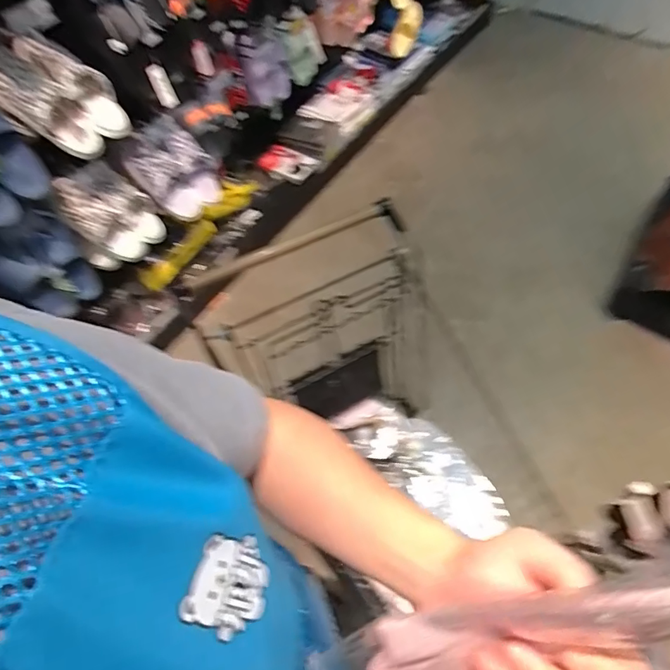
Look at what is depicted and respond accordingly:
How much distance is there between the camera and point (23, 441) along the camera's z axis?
8.14 inches

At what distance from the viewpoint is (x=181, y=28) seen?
3.773 feet

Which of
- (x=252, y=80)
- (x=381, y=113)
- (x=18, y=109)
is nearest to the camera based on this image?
(x=18, y=109)

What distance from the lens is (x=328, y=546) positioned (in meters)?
0.376

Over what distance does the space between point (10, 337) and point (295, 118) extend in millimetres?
1859

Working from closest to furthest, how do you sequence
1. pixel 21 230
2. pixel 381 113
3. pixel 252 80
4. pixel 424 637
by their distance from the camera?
pixel 424 637 → pixel 21 230 → pixel 252 80 → pixel 381 113

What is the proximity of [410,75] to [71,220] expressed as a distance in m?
1.690

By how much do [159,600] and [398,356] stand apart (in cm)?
94.4

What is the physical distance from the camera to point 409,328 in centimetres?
110.2

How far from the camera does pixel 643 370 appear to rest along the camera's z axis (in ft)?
5.280

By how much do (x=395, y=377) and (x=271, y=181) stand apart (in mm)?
1054

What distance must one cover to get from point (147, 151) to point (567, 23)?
2.146m

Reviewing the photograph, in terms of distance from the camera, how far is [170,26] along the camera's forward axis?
3.602 ft

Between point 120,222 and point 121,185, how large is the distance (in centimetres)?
9.5

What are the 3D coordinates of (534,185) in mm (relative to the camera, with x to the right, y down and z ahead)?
(842, -628, 1989)

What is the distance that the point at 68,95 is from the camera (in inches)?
39.72

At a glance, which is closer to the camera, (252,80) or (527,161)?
(252,80)

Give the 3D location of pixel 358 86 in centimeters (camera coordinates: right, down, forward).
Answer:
(10.1, -108.9, 206.8)

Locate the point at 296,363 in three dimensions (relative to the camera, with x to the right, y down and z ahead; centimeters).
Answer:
(-7.6, 5.5, 91.7)

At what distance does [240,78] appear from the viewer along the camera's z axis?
1536 mm

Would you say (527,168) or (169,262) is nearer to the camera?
(169,262)

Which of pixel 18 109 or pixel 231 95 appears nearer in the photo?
pixel 18 109

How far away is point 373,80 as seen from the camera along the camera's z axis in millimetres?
2135
